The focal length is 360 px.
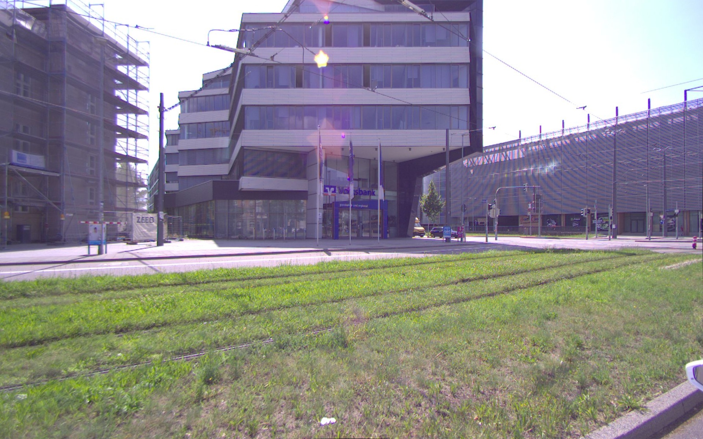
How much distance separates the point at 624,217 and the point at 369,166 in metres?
61.4

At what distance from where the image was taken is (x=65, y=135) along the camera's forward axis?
2471 cm

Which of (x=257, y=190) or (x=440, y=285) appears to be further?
(x=257, y=190)

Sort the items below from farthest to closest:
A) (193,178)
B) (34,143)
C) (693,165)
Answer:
(693,165)
(193,178)
(34,143)

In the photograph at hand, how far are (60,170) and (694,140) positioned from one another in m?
89.0

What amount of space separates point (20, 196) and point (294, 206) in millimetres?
20027

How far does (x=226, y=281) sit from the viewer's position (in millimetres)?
8591

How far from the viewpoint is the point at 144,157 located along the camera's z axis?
30723 millimetres

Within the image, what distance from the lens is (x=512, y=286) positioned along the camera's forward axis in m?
8.20

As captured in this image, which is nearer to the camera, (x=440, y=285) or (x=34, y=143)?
(x=440, y=285)

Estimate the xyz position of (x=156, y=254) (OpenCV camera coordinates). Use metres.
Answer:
(-7.89, 1.23, 14.42)

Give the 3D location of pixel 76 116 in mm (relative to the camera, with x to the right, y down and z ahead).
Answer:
(-19595, -7151, 25416)

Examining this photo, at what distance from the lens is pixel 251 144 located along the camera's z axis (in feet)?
109

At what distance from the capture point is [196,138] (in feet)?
169

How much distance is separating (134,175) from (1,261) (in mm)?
19422

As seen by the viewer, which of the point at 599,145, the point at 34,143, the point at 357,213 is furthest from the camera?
the point at 599,145

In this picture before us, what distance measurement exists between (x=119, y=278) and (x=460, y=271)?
28.2 ft

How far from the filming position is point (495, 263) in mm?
11639

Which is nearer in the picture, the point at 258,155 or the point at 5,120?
the point at 5,120

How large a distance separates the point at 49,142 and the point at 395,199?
30.6m

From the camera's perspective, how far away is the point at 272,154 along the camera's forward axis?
1348 inches

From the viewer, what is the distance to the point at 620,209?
7493cm

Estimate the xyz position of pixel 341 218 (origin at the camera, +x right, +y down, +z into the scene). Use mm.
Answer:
(-1452, -412, 42447)
